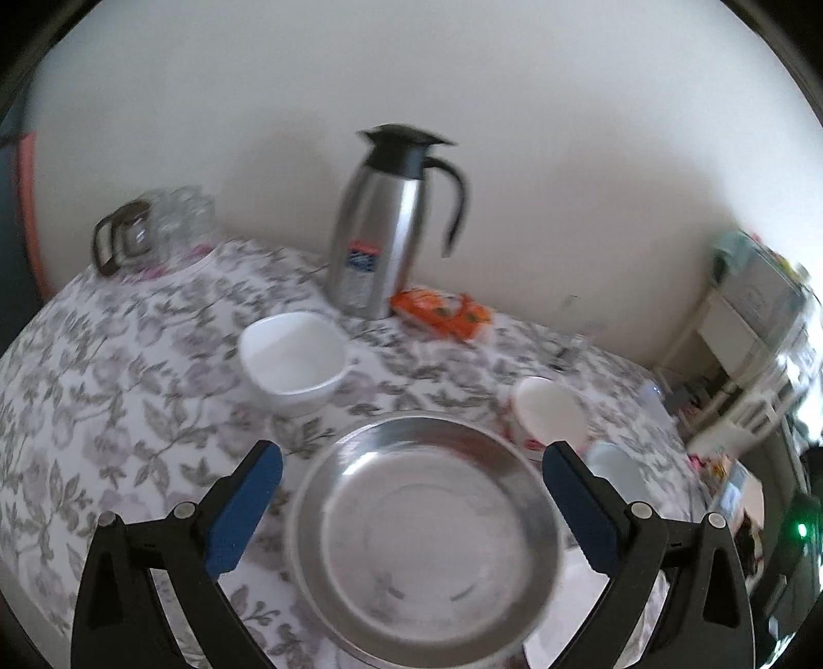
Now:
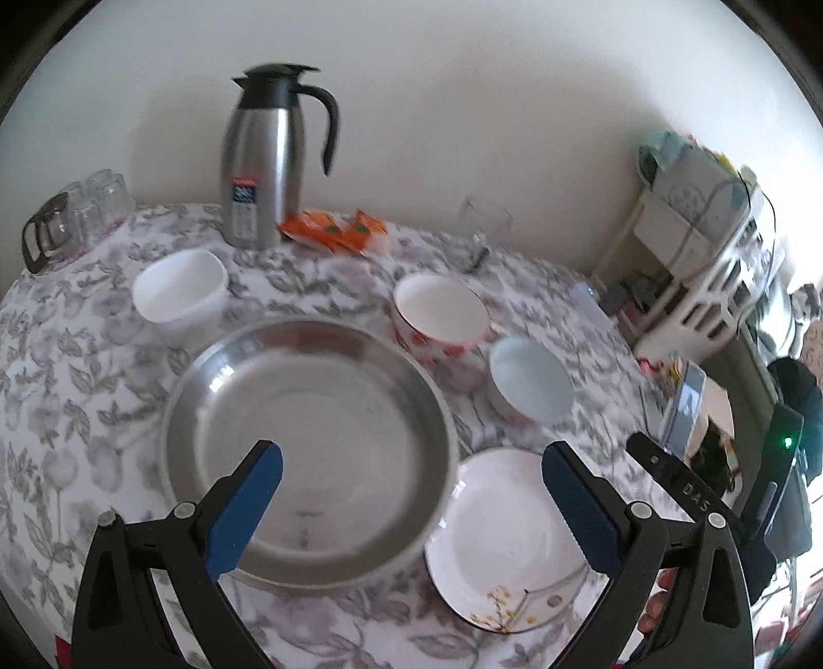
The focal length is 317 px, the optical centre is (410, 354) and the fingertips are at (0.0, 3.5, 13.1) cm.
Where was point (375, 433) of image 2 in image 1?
[489, 534]
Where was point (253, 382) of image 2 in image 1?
[381, 473]
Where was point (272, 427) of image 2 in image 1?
[394, 518]
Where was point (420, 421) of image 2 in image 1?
[535, 529]
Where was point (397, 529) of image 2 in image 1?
[501, 624]
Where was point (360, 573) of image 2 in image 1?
[461, 663]
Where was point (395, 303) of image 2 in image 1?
[511, 405]
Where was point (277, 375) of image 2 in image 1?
[405, 469]
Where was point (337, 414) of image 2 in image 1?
[460, 513]
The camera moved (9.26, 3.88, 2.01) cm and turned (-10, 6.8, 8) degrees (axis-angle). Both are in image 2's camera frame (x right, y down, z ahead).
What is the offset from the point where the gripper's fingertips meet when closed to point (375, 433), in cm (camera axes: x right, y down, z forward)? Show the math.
Same point in image 1: (489, 534)
Lens distortion: too large to triangulate
Depth by eye ≈ 26.6 cm
Right of the camera ≈ -3.0 cm
Down from the camera ≈ 6.8 cm
From the fingertips = (right, down, depth) - fingertips = (-3.0, 6.8, 26.6) - (0.0, 3.5, 13.1) = (-3.0, 3.3, 13.5) cm
Between the fingers? no
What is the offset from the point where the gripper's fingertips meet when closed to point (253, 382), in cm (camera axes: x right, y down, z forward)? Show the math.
Same point in image 1: (381, 473)
Lens distortion: too large to triangulate
Depth by eye ≈ 26.0 cm
Right of the camera ≈ -14.1 cm
Down from the camera ≈ 2.5 cm
From the fingertips = (right, down, depth) - fingertips = (-14.1, 2.5, 26.0) - (0.0, 3.5, 13.1) = (-14.1, -1.0, 12.9) cm
Between the fingers? no
